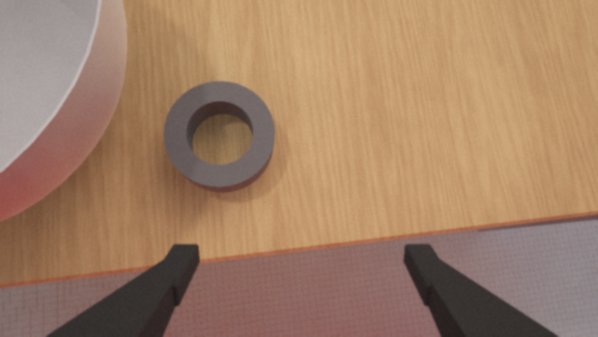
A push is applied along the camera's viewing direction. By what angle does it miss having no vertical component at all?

77 degrees

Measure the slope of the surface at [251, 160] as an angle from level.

0 degrees

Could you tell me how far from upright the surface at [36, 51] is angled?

90 degrees

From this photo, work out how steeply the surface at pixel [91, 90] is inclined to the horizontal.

88 degrees

